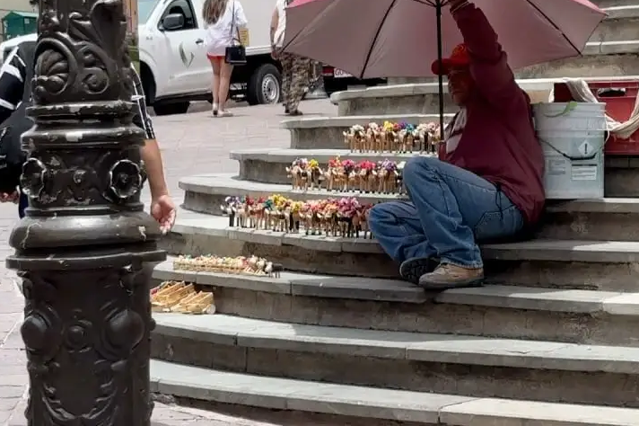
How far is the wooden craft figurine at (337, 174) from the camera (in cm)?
802.3
